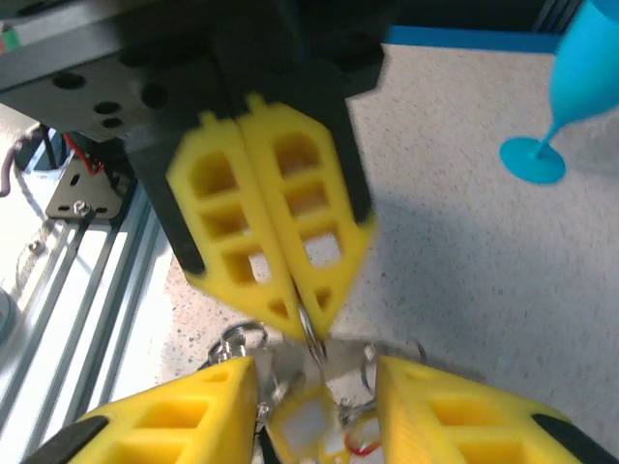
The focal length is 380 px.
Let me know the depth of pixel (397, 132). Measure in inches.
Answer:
17.5 in
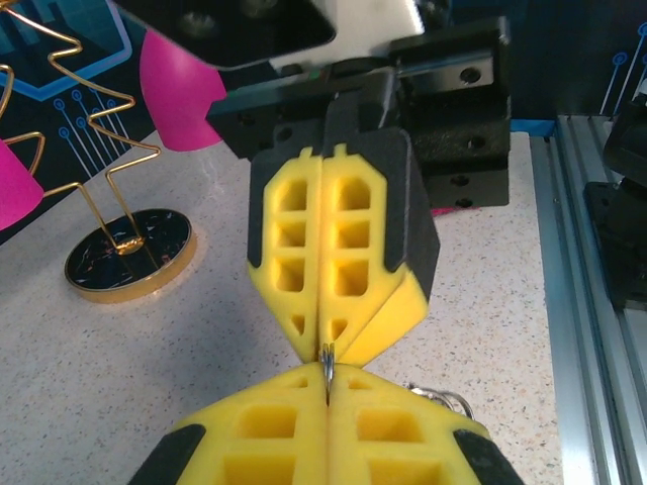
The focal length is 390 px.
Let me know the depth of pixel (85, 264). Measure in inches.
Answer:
18.4 in
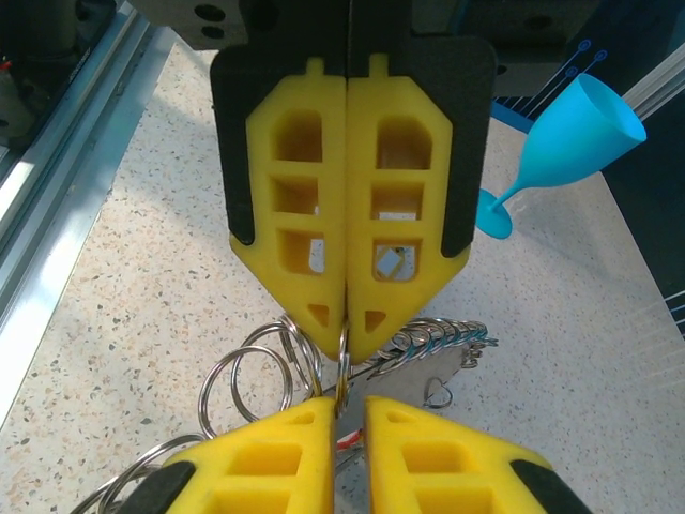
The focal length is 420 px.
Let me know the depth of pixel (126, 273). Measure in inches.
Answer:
10.5 in
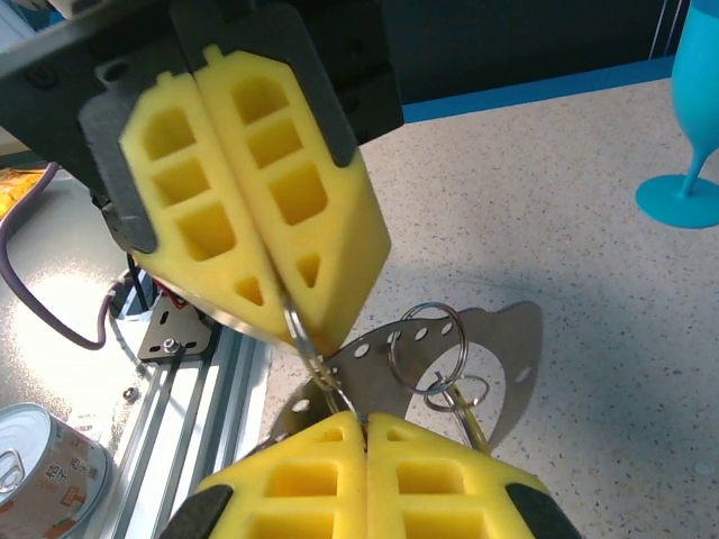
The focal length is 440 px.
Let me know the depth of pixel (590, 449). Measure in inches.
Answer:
10.8 in
